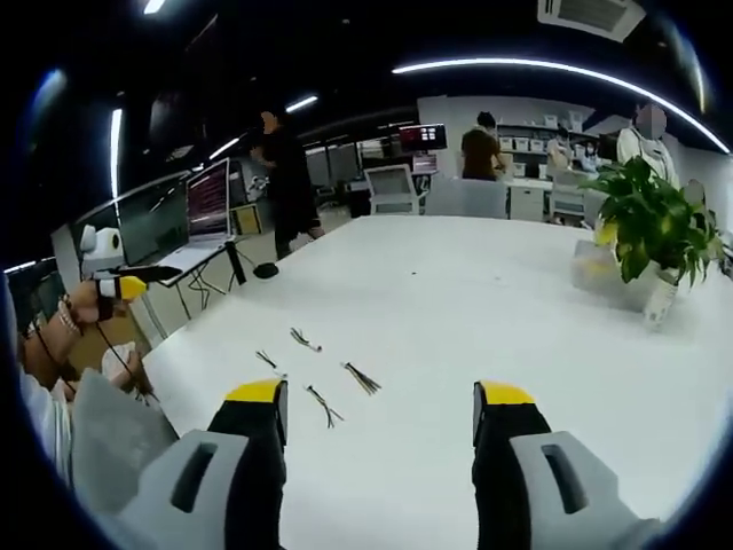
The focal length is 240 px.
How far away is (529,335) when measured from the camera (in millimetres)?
341

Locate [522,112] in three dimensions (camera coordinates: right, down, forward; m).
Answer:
(3.115, -3.493, 3.494)

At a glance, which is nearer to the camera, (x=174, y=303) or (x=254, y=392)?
(x=254, y=392)

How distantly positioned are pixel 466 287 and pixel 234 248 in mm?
796

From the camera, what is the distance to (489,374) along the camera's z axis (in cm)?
29.5

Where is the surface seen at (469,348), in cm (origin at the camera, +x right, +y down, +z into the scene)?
(14.7, 11.1, 34.8)

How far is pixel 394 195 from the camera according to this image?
7.365ft

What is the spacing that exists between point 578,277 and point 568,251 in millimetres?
211

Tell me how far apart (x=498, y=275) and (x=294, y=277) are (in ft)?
1.81

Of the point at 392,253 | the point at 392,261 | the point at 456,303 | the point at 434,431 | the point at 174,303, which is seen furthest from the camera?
the point at 174,303

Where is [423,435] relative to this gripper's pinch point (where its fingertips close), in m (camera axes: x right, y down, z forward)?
(0.044, 0.128, 0.106)

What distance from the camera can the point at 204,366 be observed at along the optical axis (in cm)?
36.5

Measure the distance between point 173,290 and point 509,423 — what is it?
4.05 m

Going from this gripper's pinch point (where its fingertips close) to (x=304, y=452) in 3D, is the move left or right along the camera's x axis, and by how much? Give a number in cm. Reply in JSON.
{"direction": "left", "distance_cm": 9.6}

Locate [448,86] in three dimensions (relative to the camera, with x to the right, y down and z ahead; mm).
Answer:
(1655, -4342, 4016)

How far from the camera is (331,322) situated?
0.46 meters

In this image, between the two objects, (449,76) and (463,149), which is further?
(449,76)

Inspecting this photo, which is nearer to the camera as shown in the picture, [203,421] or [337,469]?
[337,469]

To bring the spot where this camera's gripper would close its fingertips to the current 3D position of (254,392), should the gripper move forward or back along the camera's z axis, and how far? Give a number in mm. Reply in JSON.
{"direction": "back", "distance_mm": 39}

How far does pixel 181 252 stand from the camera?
2.122 ft

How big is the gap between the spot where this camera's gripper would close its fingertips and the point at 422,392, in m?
0.20

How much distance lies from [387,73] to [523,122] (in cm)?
296.1

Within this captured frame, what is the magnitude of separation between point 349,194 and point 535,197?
138.81 inches

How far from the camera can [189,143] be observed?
11.171 feet

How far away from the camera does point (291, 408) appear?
28.6 cm

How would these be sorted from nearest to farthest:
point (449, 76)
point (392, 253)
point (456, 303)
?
point (456, 303) → point (392, 253) → point (449, 76)

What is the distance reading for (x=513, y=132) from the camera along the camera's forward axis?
376.7 cm
